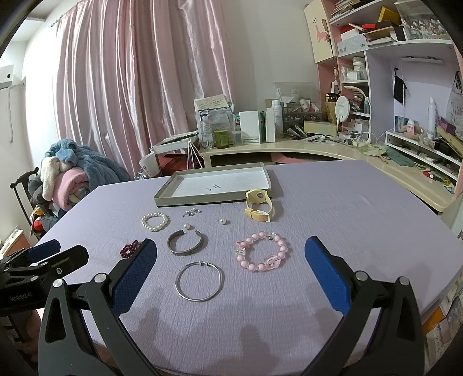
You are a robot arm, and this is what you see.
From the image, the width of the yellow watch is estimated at 6.0 centimeters.
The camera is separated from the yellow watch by 39.1 centimeters.
